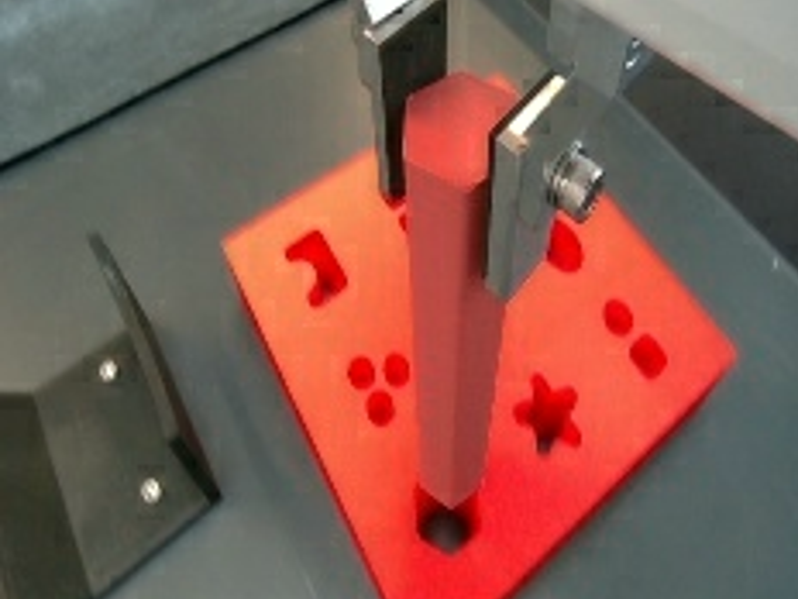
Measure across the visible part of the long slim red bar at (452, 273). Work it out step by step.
Actual span ≈ 14.1 cm
Opposite edges: (442, 500), (462, 74)
Span in pixels = sqrt((462 - 442)^2 + (500 - 74)^2) = 426 px
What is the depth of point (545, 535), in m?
0.270
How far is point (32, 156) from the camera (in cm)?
43.2
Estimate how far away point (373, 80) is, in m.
0.133
